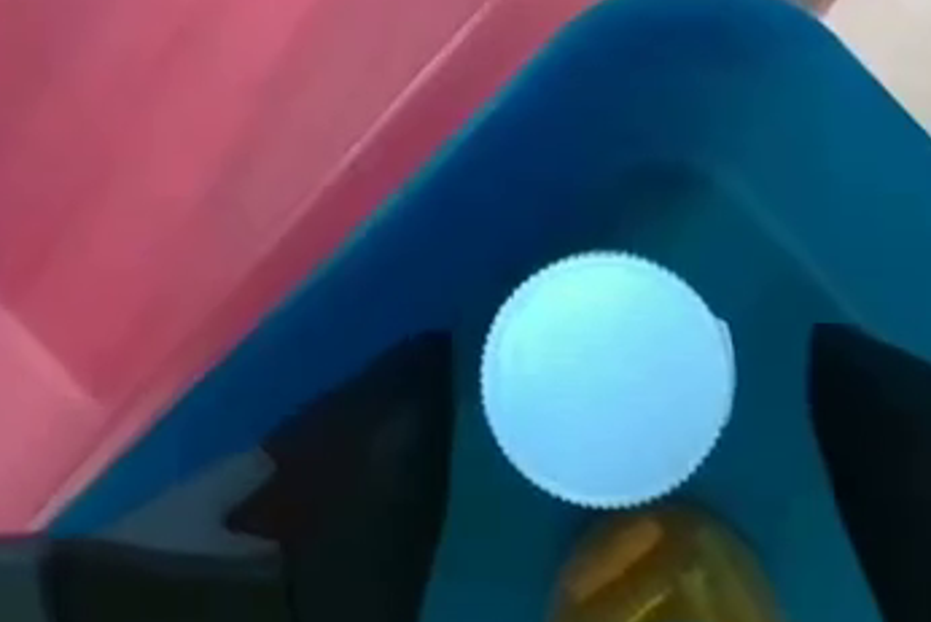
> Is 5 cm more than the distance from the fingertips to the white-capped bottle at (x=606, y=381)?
yes
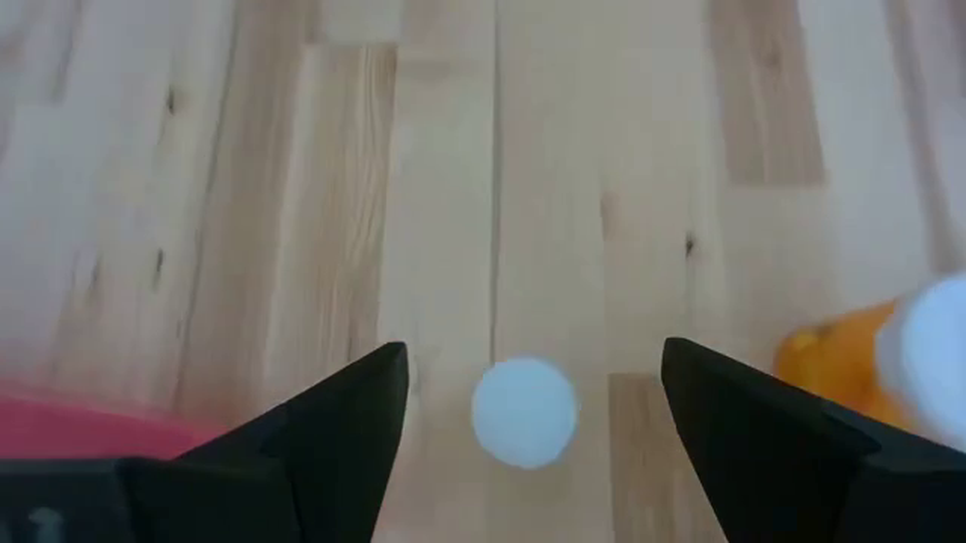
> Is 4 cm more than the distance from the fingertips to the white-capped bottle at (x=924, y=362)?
no
